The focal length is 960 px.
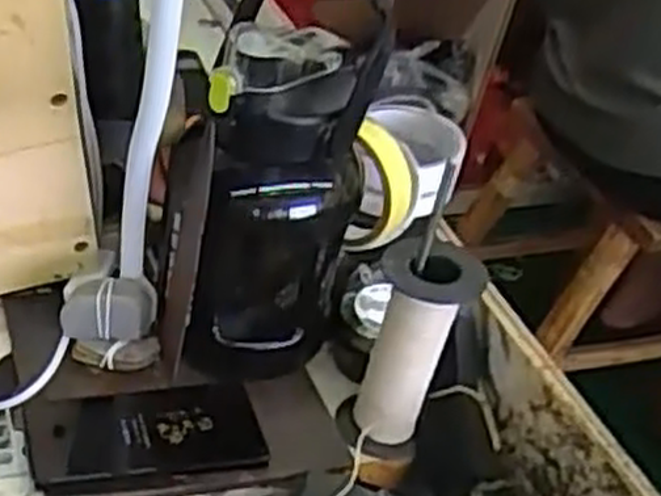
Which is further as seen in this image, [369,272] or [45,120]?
[369,272]

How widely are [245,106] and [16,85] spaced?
0.472 feet

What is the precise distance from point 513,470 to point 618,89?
0.862m

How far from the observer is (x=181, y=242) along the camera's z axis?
638 mm

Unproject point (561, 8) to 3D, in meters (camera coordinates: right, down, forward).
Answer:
(0.305, -0.337, 1.579)

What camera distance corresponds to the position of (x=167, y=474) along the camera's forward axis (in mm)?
596

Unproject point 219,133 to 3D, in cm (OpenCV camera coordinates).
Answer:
(-6.8, -6.9, 59.2)

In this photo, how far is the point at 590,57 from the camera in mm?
1554

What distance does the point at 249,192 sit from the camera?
62.7cm

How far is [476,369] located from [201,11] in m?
0.655

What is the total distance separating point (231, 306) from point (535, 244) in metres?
1.324

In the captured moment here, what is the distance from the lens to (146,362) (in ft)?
2.189

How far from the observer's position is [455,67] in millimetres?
2197

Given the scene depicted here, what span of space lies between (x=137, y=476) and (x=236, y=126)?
0.224 meters

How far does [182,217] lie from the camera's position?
63.2 cm

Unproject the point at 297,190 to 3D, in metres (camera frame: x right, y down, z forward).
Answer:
(-0.025, -0.036, 0.637)

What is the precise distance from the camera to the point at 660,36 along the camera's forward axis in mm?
1496

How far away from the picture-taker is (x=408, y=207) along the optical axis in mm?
718

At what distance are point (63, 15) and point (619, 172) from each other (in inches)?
42.71
